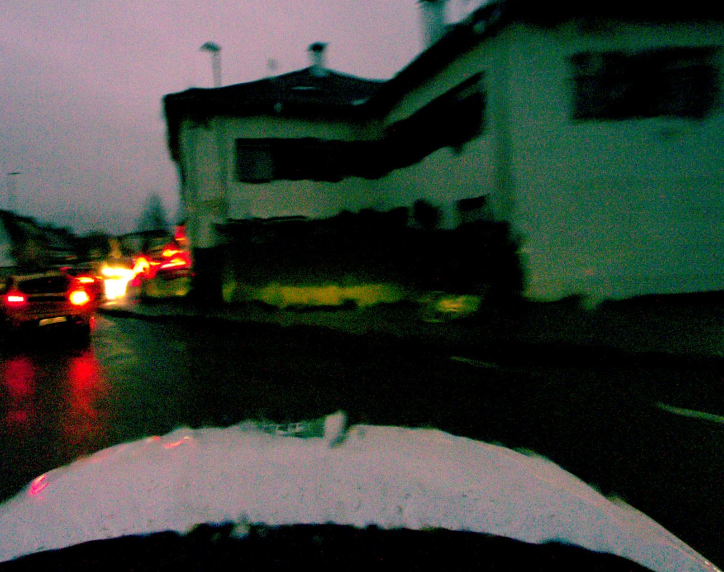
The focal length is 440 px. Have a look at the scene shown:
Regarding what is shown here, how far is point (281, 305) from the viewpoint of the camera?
41.5ft

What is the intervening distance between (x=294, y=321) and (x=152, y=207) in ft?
91.7

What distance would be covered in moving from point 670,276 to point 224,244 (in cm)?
1231

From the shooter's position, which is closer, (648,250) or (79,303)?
(79,303)

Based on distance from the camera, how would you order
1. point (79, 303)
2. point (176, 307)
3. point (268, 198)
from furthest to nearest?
1. point (268, 198)
2. point (176, 307)
3. point (79, 303)

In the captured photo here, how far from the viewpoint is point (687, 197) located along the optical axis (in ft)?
41.7

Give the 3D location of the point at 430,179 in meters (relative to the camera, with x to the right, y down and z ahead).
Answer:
(2.12, -3.52, 15.00)

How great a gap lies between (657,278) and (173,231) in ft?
102

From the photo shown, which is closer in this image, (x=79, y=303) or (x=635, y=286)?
(x=79, y=303)

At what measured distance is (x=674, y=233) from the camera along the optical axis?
12.7 m

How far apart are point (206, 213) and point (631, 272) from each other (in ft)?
40.0

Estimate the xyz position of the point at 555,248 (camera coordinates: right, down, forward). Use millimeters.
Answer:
(4762, -975, 12081)

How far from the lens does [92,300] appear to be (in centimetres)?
898

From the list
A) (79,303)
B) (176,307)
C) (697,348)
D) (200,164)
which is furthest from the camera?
(200,164)

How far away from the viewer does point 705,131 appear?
1271cm

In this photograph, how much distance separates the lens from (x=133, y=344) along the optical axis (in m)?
8.03

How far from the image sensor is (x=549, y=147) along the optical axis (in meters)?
11.9

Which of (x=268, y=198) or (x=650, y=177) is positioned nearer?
(x=650, y=177)

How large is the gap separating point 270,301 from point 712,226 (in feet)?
38.7

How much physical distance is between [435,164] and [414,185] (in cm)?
133

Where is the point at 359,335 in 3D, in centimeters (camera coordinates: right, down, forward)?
(-14, 93, 871)

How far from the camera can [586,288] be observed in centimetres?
1231

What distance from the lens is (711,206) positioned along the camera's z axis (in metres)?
12.9
